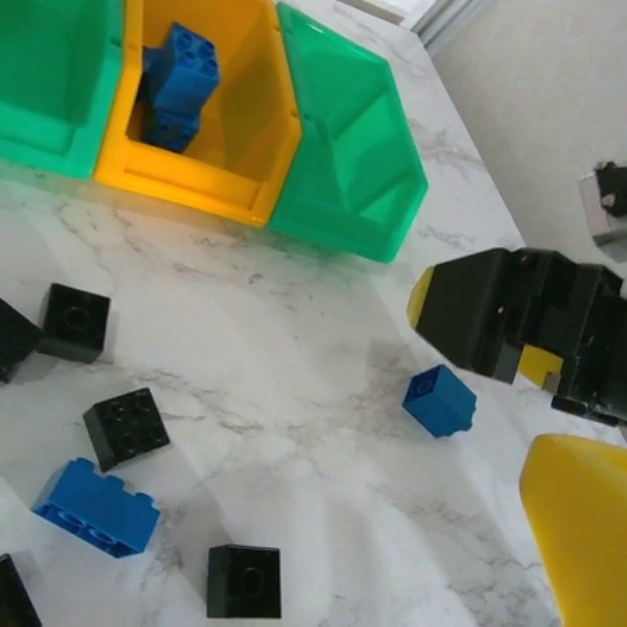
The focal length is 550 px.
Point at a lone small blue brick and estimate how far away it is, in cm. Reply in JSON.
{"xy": [439, 401], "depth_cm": 38.9}
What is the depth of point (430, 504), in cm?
37.7
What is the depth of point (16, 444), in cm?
25.6
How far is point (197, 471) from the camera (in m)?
0.298
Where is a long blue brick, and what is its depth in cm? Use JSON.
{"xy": [94, 506], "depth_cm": 23.2}
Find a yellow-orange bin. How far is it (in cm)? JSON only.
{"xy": [232, 124], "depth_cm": 43.0}
